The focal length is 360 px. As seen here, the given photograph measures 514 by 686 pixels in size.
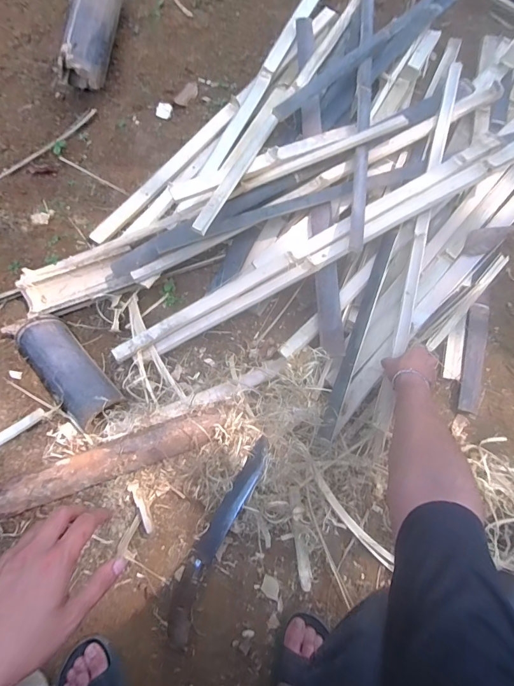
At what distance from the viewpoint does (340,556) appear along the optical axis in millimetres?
652

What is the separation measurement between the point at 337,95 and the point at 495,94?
0.34 m

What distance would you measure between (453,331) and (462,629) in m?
0.63

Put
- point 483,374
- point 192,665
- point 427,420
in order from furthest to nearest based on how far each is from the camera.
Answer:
point 483,374
point 192,665
point 427,420

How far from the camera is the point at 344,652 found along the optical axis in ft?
1.03

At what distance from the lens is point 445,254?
781mm

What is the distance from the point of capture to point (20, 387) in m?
0.74

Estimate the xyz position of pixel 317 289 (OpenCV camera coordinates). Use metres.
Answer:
(0.124, -0.108, 0.740)

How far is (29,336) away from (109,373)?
16.7cm

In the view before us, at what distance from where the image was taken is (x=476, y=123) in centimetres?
86.8

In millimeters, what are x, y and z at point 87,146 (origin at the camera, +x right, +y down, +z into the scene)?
(-433, -501, 930)

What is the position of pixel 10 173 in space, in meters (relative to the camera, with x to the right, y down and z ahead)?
(-0.609, -0.419, 0.900)

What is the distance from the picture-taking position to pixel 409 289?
2.377ft

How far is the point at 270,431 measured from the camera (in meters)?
0.68

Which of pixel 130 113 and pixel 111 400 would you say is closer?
pixel 111 400

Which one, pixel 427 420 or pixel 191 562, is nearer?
pixel 427 420

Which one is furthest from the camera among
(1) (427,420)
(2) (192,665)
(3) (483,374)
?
(3) (483,374)

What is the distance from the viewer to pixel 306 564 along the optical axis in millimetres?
643

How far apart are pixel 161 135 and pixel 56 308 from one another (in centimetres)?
52.9

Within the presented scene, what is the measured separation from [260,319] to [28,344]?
472 millimetres

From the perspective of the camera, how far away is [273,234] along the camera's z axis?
848mm

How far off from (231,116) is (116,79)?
35.5cm

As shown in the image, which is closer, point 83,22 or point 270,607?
point 270,607
